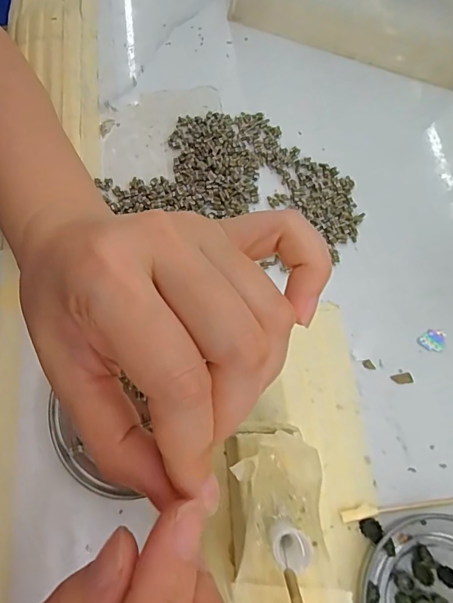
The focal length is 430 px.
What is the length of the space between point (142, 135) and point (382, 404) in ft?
0.686

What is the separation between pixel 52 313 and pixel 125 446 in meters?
0.048

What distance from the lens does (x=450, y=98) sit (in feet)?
1.027

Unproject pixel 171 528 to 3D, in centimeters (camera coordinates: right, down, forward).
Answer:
(-1.7, 5.7, 12.6)

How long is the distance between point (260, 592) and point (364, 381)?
0.112 meters

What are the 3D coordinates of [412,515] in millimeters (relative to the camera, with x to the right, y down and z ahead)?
(82, 96, 256)

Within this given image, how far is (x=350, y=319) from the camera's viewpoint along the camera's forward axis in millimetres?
271

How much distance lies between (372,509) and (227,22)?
315mm

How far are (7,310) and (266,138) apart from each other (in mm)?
197

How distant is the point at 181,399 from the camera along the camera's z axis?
4.67 inches

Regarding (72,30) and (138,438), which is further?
(72,30)

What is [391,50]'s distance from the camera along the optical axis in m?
0.318

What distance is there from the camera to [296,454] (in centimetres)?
21.0

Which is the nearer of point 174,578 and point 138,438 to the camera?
point 174,578

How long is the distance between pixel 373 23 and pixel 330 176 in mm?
141

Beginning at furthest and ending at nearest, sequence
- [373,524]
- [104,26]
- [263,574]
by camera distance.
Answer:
[104,26] > [373,524] > [263,574]

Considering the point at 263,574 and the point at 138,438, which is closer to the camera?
the point at 138,438

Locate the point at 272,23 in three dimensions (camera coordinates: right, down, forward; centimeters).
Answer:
(3.4, -21.4, 30.6)

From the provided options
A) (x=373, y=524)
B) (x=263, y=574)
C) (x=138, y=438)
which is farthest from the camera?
(x=373, y=524)

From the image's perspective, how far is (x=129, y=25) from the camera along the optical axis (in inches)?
10.98

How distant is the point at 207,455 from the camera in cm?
13.5

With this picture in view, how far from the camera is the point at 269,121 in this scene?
0.286 metres

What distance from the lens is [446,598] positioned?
0.250 meters
